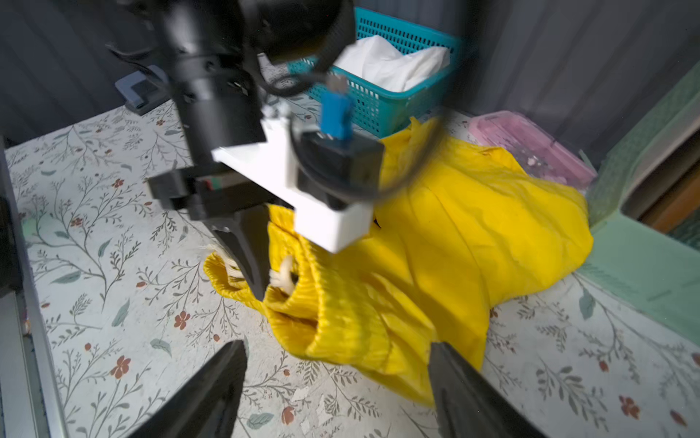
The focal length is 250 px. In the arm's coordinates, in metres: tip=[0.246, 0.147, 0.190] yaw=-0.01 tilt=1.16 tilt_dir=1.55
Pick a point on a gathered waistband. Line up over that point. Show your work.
Gathered waistband: pixel (341, 303)
Spot straight below the gripper: (338, 402)
Error right in the picture: about 0.000 m
Error up in the picture: about 0.026 m
Picture right, in the arm's axes = (cos(yaw), sin(yaw)) = (cos(-0.01), sin(-0.01)) = (1.000, -0.010)
Picture up, in the arm's axes = (-sin(yaw), cos(yaw)) = (0.010, 1.000)
Move = error right * picture right + error up * picture up = 0.000 * (1.000, -0.010) + 0.026 * (0.010, 1.000) = (0.000, 0.026) m
New position = tip + move = (0.246, 0.147) + (0.000, 0.026) = (0.246, 0.173) m
Length of the move = sqrt(0.000^2 + 0.026^2) = 0.026 m
Lined up before the move (within 0.02 m)? 0.026 >= 0.02, so no
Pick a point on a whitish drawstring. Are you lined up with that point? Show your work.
Whitish drawstring: pixel (286, 272)
Spot straight below the gripper: (338, 402)
Error right in the picture: about -0.036 m
Error up in the picture: about 0.052 m
Picture right, in the arm's axes = (cos(yaw), sin(yaw)) = (cos(-0.01), sin(-0.01)) = (1.000, -0.010)
Picture up, in the arm's axes = (-sin(yaw), cos(yaw)) = (0.010, 1.000)
Move = error right * picture right + error up * picture up = -0.036 * (1.000, -0.010) + 0.052 * (0.010, 1.000) = (-0.035, 0.052) m
New position = tip + move = (0.246, 0.147) + (-0.035, 0.052) = (0.211, 0.199) m
Length of the move = sqrt((-0.035)^2 + 0.052^2) = 0.063 m
Lined up (within 0.02 m)? 0.063 >= 0.02, so no
